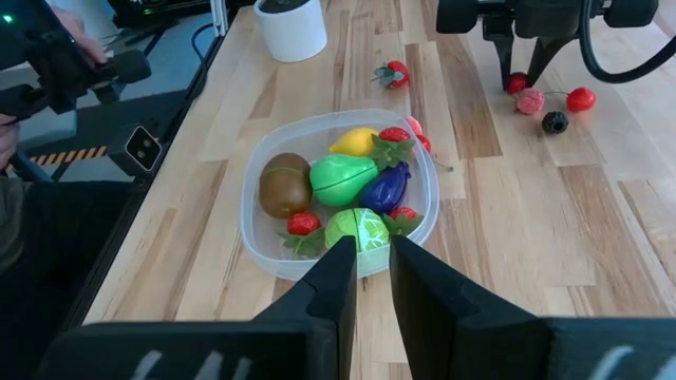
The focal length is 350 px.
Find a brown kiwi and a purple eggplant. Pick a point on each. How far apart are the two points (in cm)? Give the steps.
Brown kiwi: at (284, 182), depth ~ 30.6 cm
Purple eggplant: at (385, 189), depth ~ 28.6 cm
Difference across the image ~ 8.7 cm
Depth difference = 30.6 - 28.6 = 2.0 cm
Straight-line distance = sqrt(difference across the image**2 + depth difference**2) = sqrt(8.7**2 + 2.0**2) = 8.9 cm
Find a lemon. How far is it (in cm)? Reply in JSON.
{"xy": [355, 141], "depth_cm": 31.2}
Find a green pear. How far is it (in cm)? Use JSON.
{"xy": [343, 181], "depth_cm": 29.1}
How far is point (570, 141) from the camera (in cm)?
34.2
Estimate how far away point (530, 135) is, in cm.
35.6
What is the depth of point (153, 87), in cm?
212.7
